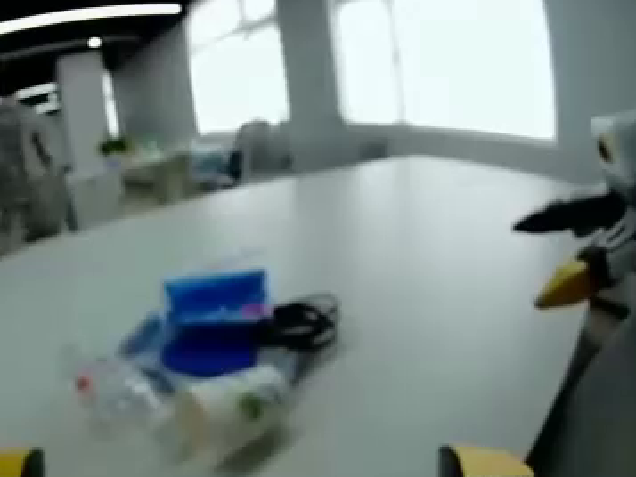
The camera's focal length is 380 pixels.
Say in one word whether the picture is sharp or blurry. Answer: Blurry
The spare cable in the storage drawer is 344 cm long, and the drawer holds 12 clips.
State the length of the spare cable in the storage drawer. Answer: 344 cm
What distance separates the blue packet @ (218, 301) from the white table @ (399, 235)? Answer: 0.478 m
How far does the spot @ (207, 353) lie from the point of view of this shot? Answer: 0.391 m
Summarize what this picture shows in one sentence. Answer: A small pile of items, including blue objects, a coiled black cable and bottle-like containers, sits on a large pale table in a bright room with parts of a robot gripper in view.
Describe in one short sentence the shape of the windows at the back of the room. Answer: The windows are roughly rectangular.
what depth is the spot @ (234, 410) at Answer: 0.250 m
Estimate the camera's range to the white table @ (399, 235). Answer: 0.798 m
